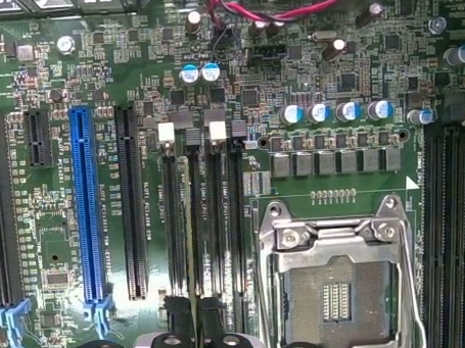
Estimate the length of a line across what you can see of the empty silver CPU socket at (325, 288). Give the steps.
Physical size ≈ 7.7 cm
Edges: (255, 292), (414, 285)
Size in pixels = sqrt((414 - 255)^2 + (292 - 285)^2) = 159 px
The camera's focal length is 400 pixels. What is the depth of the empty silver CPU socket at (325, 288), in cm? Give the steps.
Distance from the camera = focal length * physical size / size in pixels = 400 * 7.7 / 159 = 19.4 cm
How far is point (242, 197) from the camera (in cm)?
19.1
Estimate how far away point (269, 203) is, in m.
0.193
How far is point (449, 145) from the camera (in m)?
0.189
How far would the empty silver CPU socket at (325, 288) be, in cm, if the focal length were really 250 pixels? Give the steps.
Distance from the camera = focal length * physical size / size in pixels = 250 * 7.7 / 159 = 12.1 cm
